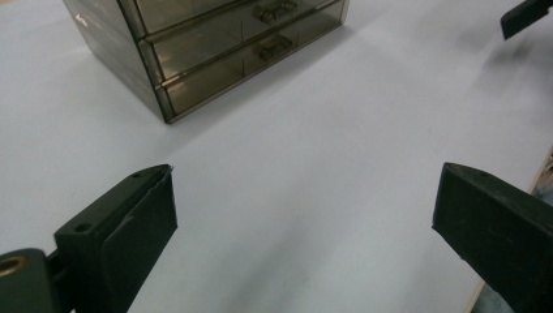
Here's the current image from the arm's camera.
Between the point at (354, 189) and the point at (239, 76), the more distant from the lens is the point at (239, 76).
distance from the point at (523, 257) to the point at (142, 81) is roughly 21.8 cm
The distance from the camera to the point at (142, 81) is 20.0 cm.
